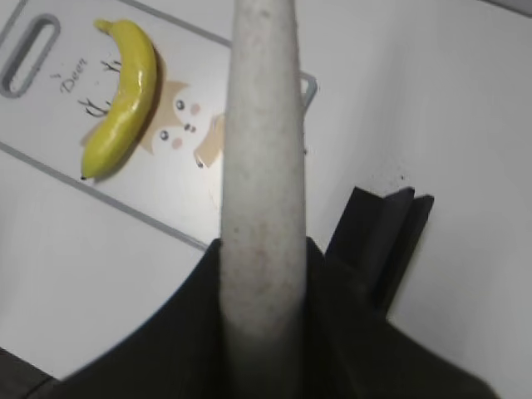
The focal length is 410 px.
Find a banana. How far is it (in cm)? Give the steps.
Position in the image: (120, 100)
Endpoints: (116, 170), (130, 21)
Apparent size = sqrt((130 - 116)^2 + (170 - 21)^2) = 150 px
Physical size: about 16.2 cm
Distance from the camera = focal length * physical size / apparent size = 410 * 16.2 / 150 = 44.3 cm
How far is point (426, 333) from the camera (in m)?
0.403
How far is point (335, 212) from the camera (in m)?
0.424
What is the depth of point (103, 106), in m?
0.460
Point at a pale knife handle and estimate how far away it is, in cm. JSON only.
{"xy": [259, 125], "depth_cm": 8.0}
